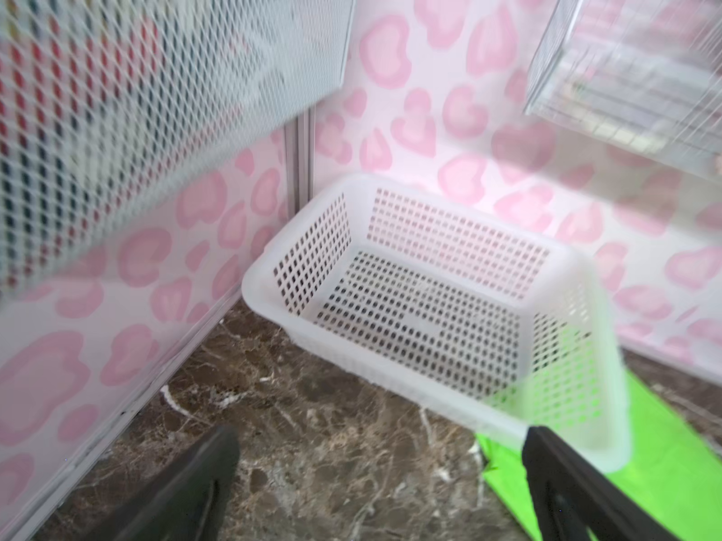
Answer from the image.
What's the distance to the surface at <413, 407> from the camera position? 32.5 centimetres
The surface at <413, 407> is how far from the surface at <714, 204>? 40.2 centimetres
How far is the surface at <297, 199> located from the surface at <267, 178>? 6.8 centimetres
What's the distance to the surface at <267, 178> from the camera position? 46.6 centimetres
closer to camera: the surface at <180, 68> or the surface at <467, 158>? the surface at <180, 68>
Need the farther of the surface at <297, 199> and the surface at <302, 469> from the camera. the surface at <297, 199>
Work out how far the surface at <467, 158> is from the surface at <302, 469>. 38.6 centimetres
